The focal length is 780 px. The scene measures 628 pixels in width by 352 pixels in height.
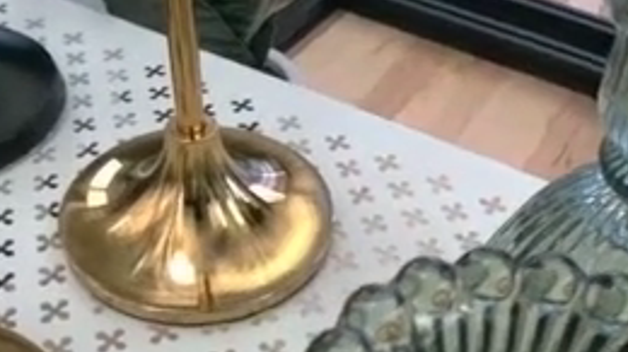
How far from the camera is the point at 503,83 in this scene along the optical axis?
547 millimetres

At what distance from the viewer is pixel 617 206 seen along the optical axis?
0.13 meters

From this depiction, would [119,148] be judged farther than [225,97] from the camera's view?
No

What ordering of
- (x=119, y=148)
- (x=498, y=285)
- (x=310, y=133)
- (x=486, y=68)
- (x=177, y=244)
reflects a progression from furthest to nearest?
(x=486, y=68)
(x=310, y=133)
(x=119, y=148)
(x=177, y=244)
(x=498, y=285)

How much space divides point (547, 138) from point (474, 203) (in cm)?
30.7

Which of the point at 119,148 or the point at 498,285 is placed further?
the point at 119,148

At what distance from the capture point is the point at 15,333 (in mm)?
166

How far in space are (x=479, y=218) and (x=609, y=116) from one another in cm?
8.8

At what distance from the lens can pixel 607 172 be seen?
13.0cm

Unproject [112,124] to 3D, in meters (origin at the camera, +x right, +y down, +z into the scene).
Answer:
(-0.057, -0.014, 0.231)

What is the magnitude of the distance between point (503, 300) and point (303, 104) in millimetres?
175

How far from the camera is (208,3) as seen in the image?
1.044 feet

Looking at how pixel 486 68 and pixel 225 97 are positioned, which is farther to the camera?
pixel 486 68

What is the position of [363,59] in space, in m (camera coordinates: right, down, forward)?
(0.035, -0.079, 0.559)

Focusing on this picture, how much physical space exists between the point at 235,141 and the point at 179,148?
0.02m

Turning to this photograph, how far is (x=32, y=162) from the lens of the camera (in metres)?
0.22

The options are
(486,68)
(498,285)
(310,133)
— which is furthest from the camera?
(486,68)

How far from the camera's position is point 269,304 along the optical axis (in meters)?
0.18

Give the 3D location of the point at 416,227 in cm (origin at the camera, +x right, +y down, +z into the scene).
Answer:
(2.7, 1.4, 20.6)

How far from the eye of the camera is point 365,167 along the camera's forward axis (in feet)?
0.73

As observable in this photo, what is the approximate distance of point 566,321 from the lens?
0.234 ft

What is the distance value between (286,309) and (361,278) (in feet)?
0.07

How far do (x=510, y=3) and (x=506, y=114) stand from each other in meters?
0.12
